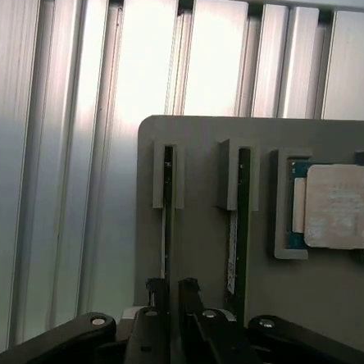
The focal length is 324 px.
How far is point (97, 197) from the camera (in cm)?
18.5
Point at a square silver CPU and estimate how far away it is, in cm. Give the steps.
Location: (342, 206)
Edges: (343, 248), (349, 164)
Apparent size = √((349 - 343)² + (248 - 164)²) = 84 px
Real size ≈ 4.3 cm
Depth = focal length · real size / apparent size = 324 · 4.3 / 84 = 16.6 cm
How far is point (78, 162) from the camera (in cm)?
18.5
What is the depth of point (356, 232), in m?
0.163
